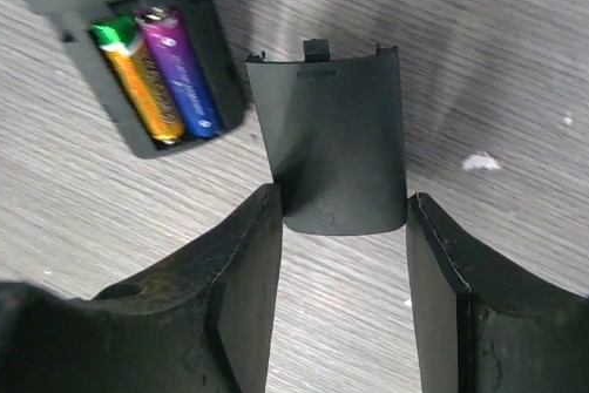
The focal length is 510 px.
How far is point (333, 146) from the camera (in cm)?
13.7
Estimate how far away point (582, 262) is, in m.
0.156
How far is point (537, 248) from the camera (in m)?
0.158
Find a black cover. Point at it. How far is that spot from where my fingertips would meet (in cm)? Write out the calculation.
Where the fingertips would meet: pixel (345, 201), depth ≈ 14.9 cm
Black cover: pixel (326, 100), depth ≈ 13.1 cm
Forward = object depth - fingertip depth = 13.1 - 14.9 = -1.8 cm
Right of the fingertips ≈ -0.4 cm
Down from the fingertips ≈ -2.8 cm
Distance = √(forward² + right² + down²) = √((-1.8)² + (-0.4)² + (-2.8)²) = 3.4 cm
